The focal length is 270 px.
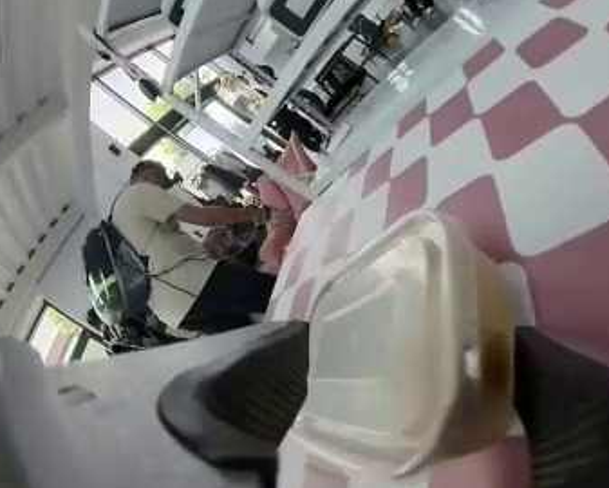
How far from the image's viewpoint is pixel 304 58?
84.2cm

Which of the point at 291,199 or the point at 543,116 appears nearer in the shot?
the point at 543,116

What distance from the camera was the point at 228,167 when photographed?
217.95 inches

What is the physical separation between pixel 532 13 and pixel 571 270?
0.374 metres

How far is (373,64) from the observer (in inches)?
208.00

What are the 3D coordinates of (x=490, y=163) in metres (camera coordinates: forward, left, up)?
(0.182, -0.151, 0.065)

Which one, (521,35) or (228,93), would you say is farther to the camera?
(228,93)

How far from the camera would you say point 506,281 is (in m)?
0.132

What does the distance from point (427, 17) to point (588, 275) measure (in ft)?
22.070

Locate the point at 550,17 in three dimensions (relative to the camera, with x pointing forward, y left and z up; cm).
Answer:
(15.9, -26.7, 26.8)

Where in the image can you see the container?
(396, 347)

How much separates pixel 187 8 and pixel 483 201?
120.2 centimetres

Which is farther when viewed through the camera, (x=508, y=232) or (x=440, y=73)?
(x=440, y=73)

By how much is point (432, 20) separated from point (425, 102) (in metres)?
5.850

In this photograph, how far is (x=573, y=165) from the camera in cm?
10.8

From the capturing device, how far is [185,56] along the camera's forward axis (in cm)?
103.7

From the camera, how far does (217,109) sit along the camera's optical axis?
6214 mm

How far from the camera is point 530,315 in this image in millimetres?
111
